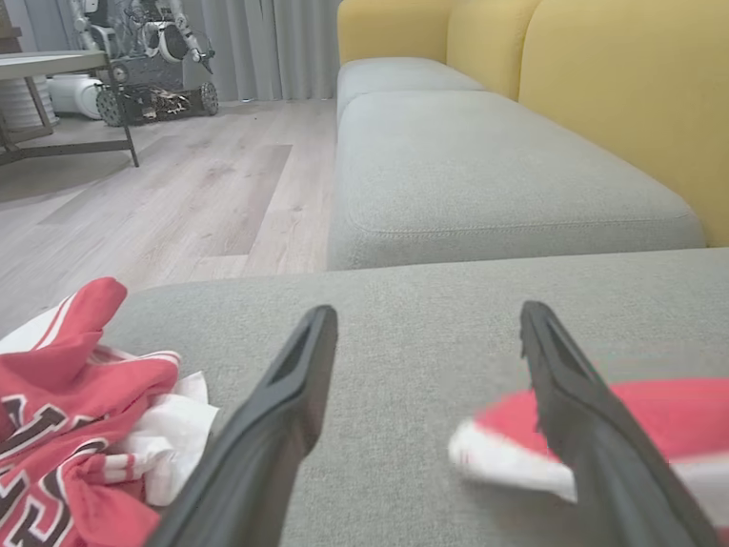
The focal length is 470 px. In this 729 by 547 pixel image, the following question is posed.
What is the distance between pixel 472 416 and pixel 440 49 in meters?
2.758

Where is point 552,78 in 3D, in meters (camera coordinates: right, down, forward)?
(0.528, -0.552, 1.256)

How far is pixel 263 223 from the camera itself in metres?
1.528

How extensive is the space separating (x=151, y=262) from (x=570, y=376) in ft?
4.553

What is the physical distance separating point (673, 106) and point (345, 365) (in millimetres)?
786

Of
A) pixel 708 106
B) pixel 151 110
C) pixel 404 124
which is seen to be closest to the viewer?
pixel 708 106

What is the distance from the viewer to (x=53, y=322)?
12.44 inches

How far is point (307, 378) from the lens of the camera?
0.085 meters

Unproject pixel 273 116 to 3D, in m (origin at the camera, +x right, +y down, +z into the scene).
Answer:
(-0.566, -0.989, 3.034)

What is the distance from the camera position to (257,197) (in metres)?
1.738

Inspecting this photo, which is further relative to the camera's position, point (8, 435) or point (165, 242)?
point (165, 242)

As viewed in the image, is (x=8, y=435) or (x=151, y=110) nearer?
(x=8, y=435)

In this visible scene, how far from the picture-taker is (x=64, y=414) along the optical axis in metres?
0.240

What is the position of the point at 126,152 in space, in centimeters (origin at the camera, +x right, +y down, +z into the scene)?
(-113.0, -57.7, 237.1)

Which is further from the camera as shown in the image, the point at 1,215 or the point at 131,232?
the point at 1,215

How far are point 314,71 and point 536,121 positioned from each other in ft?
9.328

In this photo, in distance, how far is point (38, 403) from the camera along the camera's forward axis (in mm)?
236

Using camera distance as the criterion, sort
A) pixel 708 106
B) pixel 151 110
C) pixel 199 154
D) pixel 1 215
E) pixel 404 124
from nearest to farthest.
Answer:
pixel 708 106, pixel 404 124, pixel 1 215, pixel 199 154, pixel 151 110

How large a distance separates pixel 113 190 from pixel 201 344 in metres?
1.769

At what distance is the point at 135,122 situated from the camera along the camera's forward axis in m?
2.955

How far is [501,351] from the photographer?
1.051ft

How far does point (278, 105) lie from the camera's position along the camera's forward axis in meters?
3.397

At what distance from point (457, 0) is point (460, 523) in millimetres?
2879
